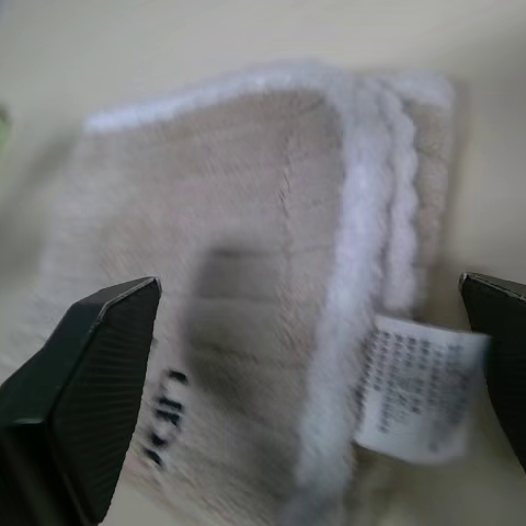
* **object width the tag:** 2.1 cm
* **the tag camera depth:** 8.7 cm
